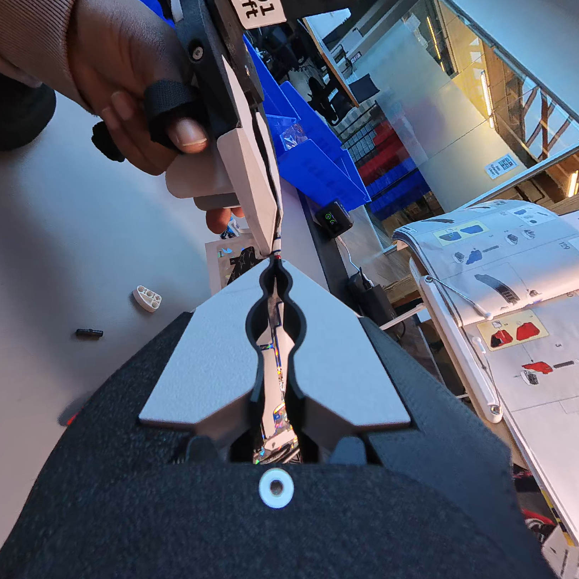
In this image, the depth of pixel (154, 59) is roughly 15.0cm.
Between pixel (535, 100) and pixel (259, 238), the one closer to the camera is pixel (259, 238).
The estimated depth of pixel (361, 95) from the camera is 359.7cm.
Comparing the black pin at (89, 333) and the open instruction booklet at (528, 315), the more distant object is the open instruction booklet.
Between pixel (477, 185) and pixel (166, 238), the more distant from the lens is pixel (477, 185).
Straight-line distance, the open instruction booklet at (528, 315) to the black pin at (89, 333): 51.0cm.
The actual distance between pixel (477, 185) and pixel (259, 238) is close to 444.0cm.
Pixel (266, 319) appears at a camera distance of 10.8cm.
